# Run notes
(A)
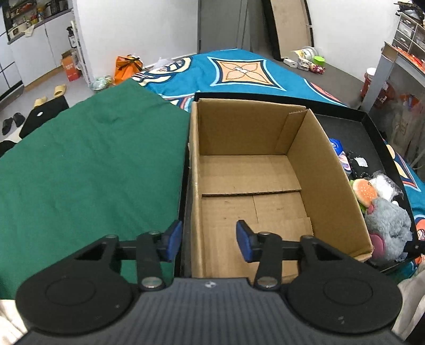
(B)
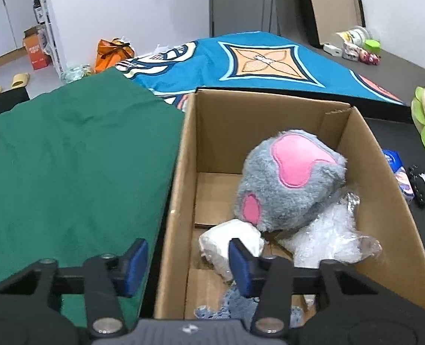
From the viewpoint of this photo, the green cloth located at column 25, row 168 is 30.4 cm away.
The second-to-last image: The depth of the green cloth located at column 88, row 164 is 28.5 cm.
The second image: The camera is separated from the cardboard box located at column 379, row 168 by 17.7 cm.
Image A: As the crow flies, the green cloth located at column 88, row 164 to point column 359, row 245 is 37.7 cm.
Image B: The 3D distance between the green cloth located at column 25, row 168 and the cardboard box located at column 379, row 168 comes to 38.7 cm.
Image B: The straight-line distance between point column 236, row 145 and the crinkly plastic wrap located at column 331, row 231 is 11.6 cm.
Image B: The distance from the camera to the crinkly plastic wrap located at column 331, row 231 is 18.5 cm.
